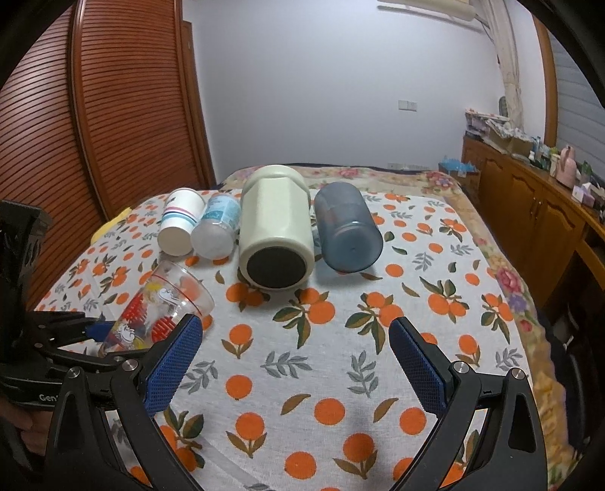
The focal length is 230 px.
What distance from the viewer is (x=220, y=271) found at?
26.3 cm

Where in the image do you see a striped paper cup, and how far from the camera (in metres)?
(180,223), 0.268 metres

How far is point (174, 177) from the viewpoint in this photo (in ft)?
3.53

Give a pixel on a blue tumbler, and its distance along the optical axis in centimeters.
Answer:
(346, 230), 21.3 centimeters

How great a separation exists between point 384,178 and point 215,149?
1811 mm

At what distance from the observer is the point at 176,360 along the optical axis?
8.0 centimetres

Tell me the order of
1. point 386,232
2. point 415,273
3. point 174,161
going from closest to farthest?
point 415,273 → point 386,232 → point 174,161

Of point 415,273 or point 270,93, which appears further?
point 270,93

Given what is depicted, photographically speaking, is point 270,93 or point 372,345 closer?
point 372,345

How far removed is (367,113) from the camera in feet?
5.69

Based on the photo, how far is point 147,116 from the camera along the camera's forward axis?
796 mm

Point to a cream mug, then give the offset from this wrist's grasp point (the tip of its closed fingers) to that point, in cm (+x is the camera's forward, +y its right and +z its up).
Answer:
[276,234], offset (6.2, -1.7, 5.0)

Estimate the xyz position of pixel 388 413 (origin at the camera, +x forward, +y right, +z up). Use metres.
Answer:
(0.125, 0.065, -0.114)

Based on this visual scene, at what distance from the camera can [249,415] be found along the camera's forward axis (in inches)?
5.23

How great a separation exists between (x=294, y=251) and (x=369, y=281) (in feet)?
0.29

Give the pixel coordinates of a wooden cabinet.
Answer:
(529, 212)

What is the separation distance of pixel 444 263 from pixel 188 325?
26.9cm

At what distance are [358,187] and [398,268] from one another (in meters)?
0.95

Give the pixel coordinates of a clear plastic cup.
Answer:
(217, 227)

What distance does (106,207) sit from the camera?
2.242 feet

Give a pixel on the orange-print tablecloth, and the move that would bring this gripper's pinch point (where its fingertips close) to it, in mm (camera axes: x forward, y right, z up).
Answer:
(340, 340), offset (51, 36, -38)

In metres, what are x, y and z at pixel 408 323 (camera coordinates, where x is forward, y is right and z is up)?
(0.100, 0.055, -0.036)

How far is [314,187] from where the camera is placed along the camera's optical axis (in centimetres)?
113.5
